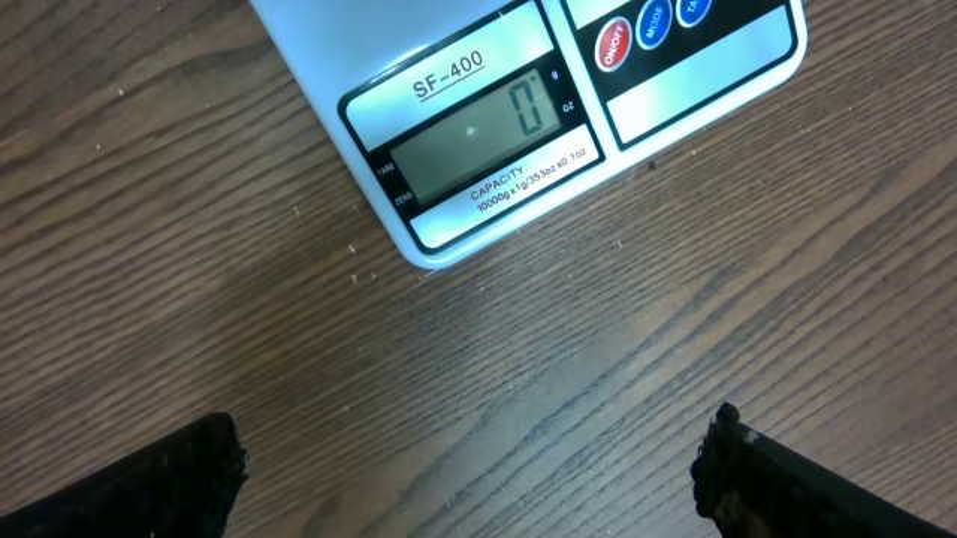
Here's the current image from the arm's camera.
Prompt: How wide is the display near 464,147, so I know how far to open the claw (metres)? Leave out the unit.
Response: 0.020

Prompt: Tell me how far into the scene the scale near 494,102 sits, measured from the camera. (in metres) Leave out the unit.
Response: 0.148

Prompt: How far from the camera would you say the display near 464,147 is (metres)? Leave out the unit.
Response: 0.151

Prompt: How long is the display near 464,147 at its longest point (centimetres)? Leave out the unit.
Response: 5.1

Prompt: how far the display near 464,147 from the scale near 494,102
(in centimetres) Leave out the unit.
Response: 1.6

